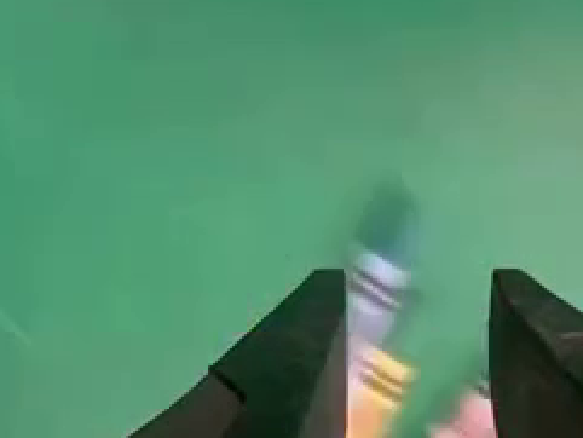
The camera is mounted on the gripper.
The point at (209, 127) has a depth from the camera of 172 mm.
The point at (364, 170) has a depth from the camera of 172 mm.
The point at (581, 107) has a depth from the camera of 158 mm.
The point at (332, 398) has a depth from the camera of 82 mm.
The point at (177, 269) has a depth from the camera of 192 mm.
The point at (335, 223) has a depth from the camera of 180 mm.
